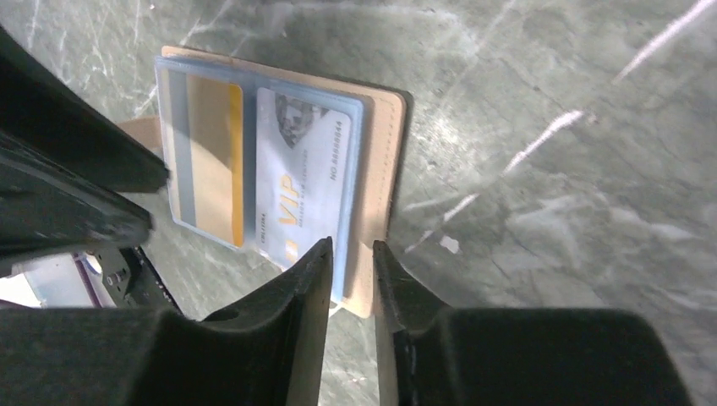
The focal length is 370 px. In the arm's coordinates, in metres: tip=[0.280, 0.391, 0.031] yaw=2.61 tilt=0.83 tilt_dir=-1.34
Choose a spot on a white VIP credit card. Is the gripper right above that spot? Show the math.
White VIP credit card: at (302, 128)
Going straight down, the gripper lands at: (369, 237)
Offset right in the picture ~ -0.028 m
Offset up in the picture ~ 0.046 m
Picture right, in the arm's axes = (cos(yaw), sin(yaw)) = (cos(2.61), sin(2.61)) = (-0.862, 0.507)
Picture up, in the arm's axes = (-sin(yaw), cos(yaw)) = (-0.507, -0.862)
Move = offset right * picture right + offset up * picture up = -0.028 * (-0.862, 0.507) + 0.046 * (-0.507, -0.862) = (0.001, -0.054) m
Goal = tip + move = (0.280, 0.391) + (0.001, -0.054) = (0.281, 0.337) m
Distance to move = sqrt(0.001**2 + (-0.054)**2) = 0.054 m
Lined up (within 0.02 m)? 0.054 >= 0.02, so no
